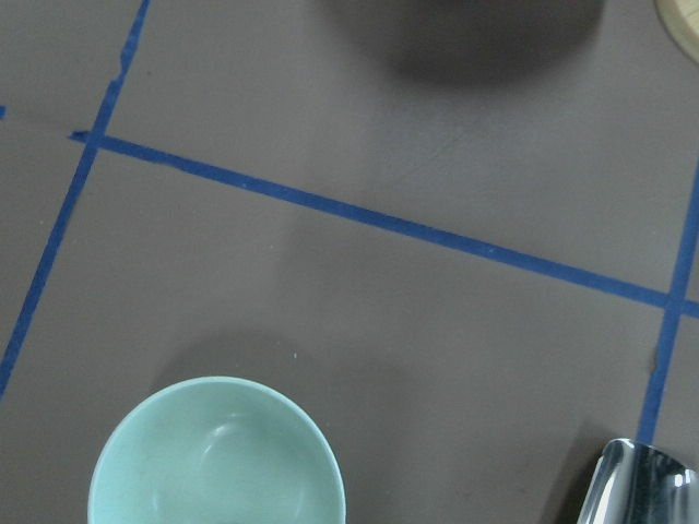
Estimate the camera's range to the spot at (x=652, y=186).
Approx. 32.9 centimetres
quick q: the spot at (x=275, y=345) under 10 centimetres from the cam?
No
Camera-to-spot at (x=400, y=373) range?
Approx. 32.0 centimetres
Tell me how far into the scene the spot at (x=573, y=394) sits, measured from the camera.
Approx. 31.3 centimetres
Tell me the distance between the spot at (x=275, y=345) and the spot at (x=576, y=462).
Approx. 19.9 centimetres
